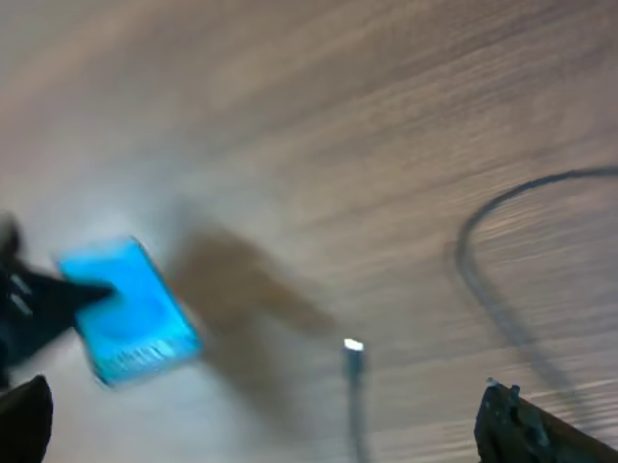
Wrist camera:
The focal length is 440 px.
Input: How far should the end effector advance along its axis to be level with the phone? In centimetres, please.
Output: 19.1 centimetres
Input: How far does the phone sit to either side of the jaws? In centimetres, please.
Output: left by 9.8 centimetres
